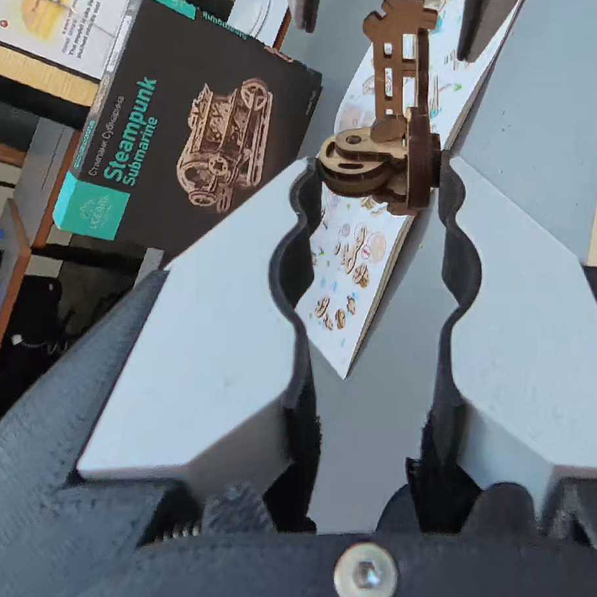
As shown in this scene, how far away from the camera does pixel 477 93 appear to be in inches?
12.59

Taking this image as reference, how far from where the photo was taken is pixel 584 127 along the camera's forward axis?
25.5 cm

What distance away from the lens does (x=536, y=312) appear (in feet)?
0.265

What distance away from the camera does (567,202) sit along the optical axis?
0.854 ft

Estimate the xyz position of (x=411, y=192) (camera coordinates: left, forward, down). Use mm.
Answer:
(-30, 131, -28)

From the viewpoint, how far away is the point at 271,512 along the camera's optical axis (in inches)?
15.73

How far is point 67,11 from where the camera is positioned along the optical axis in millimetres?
503

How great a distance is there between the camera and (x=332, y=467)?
0.390 meters

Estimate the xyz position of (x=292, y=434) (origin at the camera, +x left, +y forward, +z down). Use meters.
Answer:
(0.000, 0.079, 0.018)

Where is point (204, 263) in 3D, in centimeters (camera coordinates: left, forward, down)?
(1.6, 10.0, -0.7)

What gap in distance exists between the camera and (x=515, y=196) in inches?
11.34

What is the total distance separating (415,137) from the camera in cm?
12.5
